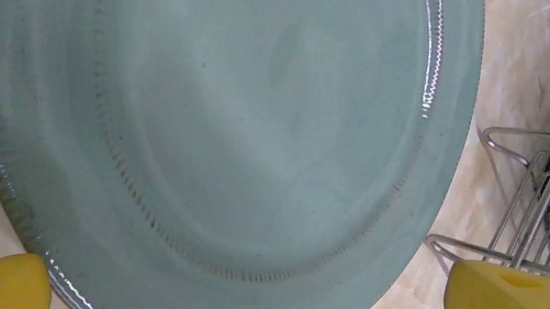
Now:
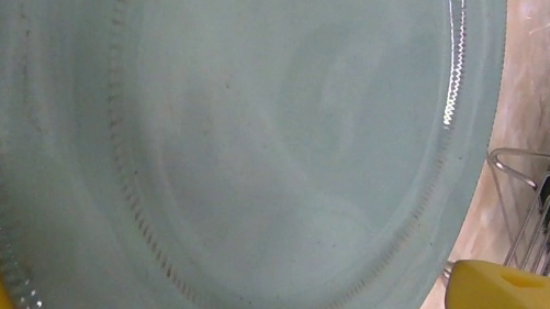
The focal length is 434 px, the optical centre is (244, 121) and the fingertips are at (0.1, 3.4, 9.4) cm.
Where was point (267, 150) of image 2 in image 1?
[243, 124]
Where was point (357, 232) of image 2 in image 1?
[336, 200]
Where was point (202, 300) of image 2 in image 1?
[185, 251]
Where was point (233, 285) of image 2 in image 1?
[214, 240]
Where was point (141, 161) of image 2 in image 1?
[125, 127]
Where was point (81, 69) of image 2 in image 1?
[71, 51]
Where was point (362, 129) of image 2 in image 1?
[340, 108]
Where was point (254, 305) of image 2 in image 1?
[235, 259]
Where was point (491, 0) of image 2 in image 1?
out of view
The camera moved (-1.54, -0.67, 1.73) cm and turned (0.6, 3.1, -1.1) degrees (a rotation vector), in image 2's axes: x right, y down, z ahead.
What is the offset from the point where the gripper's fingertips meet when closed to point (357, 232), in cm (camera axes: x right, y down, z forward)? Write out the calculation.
In image 1: (336, 200)
Lens distortion: small
Corrected for the turn = (336, 200) rotated by (-0.6, -3.1, 1.1) degrees = (310, 205)
Shift in x = 310 − 357 = -47 px
Pixels from centre = 310 − 244 = 66 px
Depth = (focal length × move right − pixels from centre × move ahead) ÷ shift = (434 × (-1.54) − 66 × 1.73) ÷ (-47) = (-668.36 − 114.18) ÷ (-47) = -782.54 ÷ (-47) = 16.6 cm
Right of the camera = (x − centre x) × depth ÷ focal length = (357 − 244) × 16.6 ÷ 434 = 4.3 cm
Down from the camera = (y − centre y) × depth ÷ focal length = (232 − 121) × 16.6 ÷ 434 = 4.2 cm
Offset = (right, down, depth) − fingertips = (4.3, 4.2, 16.6) − (0.1, 3.4, 9.4) = (4.2, 0.8, 7.2) cm
Between the fingers? no
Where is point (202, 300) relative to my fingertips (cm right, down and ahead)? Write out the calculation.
In image 1: (185, 251)
Lens distortion: small
Corrected for the turn = (185, 251) rotated by (-0.6, -3.1, 1.1) degrees = (158, 256)
Shift in x = 158 − 202 = -44 px
Pixels from centre = 158 − 244 = -86 px
Depth = (focal length × move right − pixels from centre × move ahead) ÷ shift = (434 × (-1.54) − (-86) × 1.73) ÷ (-44) = (-668.36 − (-148.78)) ÷ (-44) = -519.58 ÷ (-44) = 11.8 cm
Right of the camera = (x − centre x) × depth ÷ focal length = (202 − 244) × 11.8 ÷ 434 = -1.1 cm
Down from the camera = (y − centre y) × depth ÷ focal length = (300 − 121) × 11.8 ÷ 434 = 4.9 cm
Offset = (right, down, depth) − fingertips = (-1.1, 4.9, 11.8) − (0.1, 3.4, 9.4) = (-1.2, 1.5, 2.4) cm
Between the fingers? no
